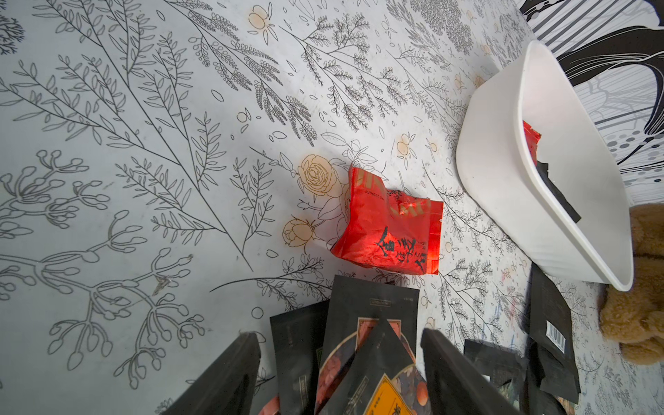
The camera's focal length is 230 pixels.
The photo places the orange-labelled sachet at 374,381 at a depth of 13.3 cm.
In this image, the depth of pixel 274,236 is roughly 14.1 cm.
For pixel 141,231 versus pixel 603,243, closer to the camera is pixel 141,231.
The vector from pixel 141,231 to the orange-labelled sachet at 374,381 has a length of 14.2 cm.
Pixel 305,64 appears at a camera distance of 17.3 cm.
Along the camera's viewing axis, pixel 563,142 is 29.4 cm out.
